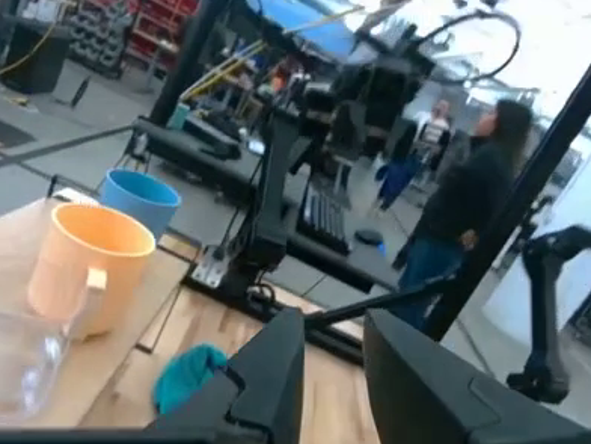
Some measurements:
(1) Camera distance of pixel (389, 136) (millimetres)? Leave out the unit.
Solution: 590
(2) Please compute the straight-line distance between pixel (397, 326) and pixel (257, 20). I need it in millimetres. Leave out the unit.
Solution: 1321
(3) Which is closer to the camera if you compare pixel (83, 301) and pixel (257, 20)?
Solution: pixel (83, 301)
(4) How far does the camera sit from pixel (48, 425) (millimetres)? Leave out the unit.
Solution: 330
